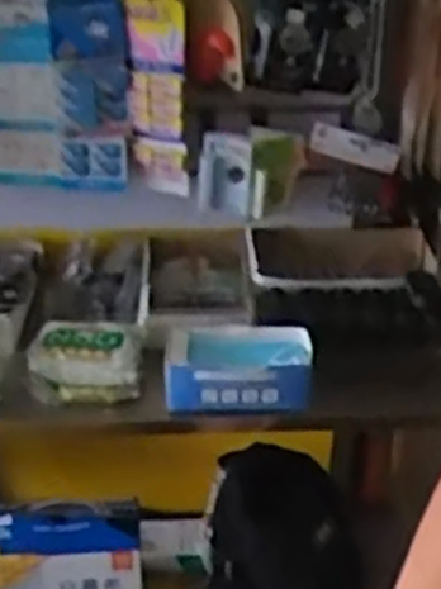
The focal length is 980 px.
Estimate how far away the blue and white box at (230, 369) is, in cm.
131.4
